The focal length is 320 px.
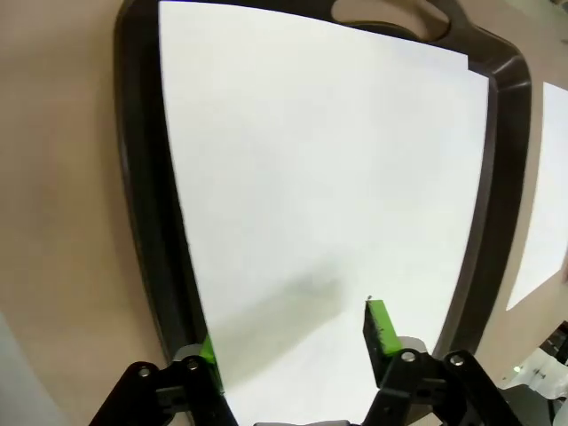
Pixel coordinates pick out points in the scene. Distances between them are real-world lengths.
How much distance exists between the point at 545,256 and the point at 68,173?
555 millimetres

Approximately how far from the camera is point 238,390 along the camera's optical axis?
18.8 cm

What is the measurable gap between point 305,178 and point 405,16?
0.122m

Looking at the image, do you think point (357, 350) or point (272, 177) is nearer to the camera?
point (272, 177)

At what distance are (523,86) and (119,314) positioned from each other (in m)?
0.339

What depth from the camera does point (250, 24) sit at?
5.02 inches

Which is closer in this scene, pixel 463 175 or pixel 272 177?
pixel 272 177

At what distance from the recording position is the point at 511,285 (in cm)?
33.2

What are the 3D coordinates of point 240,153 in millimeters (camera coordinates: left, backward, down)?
(19, -144, -29)

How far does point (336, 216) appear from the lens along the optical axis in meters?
0.175

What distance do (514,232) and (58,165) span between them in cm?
33.9

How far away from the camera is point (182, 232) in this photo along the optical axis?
0.151 metres

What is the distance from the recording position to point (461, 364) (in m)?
0.088

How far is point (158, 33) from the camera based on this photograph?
11.8cm

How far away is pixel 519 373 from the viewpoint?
2.242 ft

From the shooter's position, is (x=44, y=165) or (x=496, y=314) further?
(x=496, y=314)

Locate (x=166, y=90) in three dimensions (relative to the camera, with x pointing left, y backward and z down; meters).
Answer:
(0.052, -0.130, -0.056)
